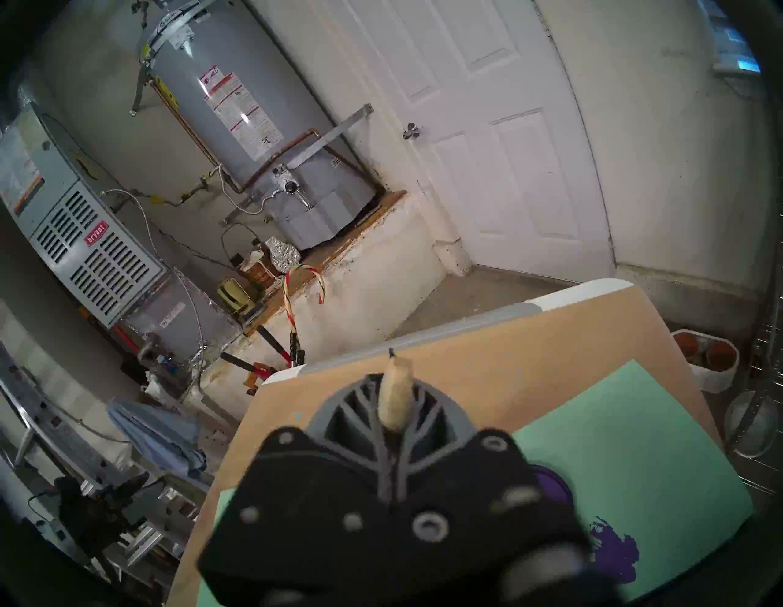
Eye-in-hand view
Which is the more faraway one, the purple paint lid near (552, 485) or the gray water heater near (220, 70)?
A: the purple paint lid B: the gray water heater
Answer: B: the gray water heater
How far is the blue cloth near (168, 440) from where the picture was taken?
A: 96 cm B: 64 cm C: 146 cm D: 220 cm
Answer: A: 96 cm
